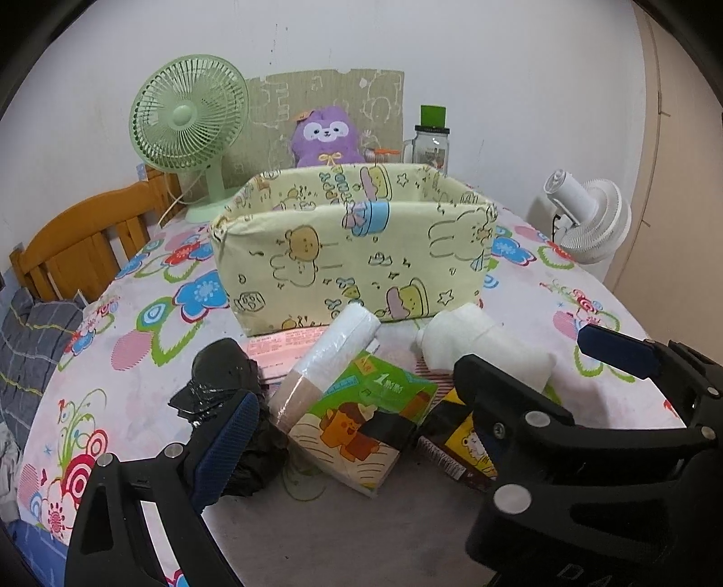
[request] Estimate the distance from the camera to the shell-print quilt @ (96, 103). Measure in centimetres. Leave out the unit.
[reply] not in this picture
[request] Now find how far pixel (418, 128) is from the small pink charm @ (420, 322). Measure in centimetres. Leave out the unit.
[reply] can't see any small pink charm
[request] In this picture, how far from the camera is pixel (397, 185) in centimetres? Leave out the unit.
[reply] 28.4
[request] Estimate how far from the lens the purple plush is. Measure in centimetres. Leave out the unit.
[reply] 45.7
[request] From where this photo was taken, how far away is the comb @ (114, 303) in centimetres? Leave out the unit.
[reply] no comb visible
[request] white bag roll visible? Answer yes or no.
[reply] yes
